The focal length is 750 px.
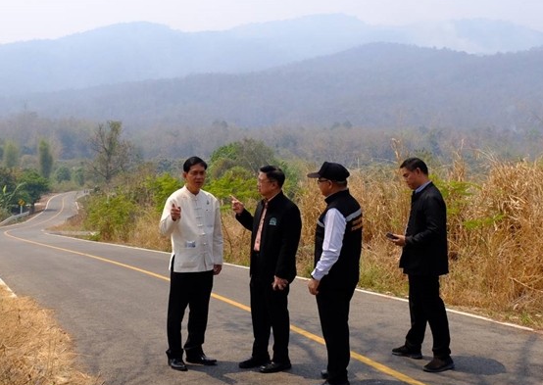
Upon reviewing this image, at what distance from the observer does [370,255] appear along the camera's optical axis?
1474cm

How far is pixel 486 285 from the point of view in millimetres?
11167

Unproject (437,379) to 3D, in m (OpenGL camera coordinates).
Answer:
(1.51, -1.70, -6.84)

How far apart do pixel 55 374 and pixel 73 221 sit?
204 ft

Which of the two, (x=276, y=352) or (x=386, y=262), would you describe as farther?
(x=386, y=262)

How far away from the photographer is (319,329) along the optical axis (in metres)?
9.12

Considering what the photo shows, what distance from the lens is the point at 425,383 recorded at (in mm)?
6711

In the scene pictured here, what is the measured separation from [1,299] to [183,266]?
208 inches

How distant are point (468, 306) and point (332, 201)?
502cm

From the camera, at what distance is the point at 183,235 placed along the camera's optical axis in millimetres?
7382

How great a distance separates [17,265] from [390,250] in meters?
9.08

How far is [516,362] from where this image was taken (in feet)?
24.2

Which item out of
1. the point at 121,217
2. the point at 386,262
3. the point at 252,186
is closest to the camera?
the point at 386,262

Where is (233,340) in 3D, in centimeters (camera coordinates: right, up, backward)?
(-43, -169, -863)

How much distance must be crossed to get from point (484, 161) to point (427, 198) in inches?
253

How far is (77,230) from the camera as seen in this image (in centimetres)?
5394

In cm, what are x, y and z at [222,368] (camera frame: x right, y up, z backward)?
(-47, -172, -737)

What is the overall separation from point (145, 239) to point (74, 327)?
16.4 metres

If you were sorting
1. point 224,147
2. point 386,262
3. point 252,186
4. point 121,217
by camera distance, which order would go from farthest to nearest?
point 224,147
point 121,217
point 252,186
point 386,262

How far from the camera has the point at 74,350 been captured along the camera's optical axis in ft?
27.2

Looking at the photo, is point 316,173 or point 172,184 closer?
point 316,173

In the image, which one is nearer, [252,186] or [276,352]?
[276,352]

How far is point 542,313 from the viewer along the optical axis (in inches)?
386
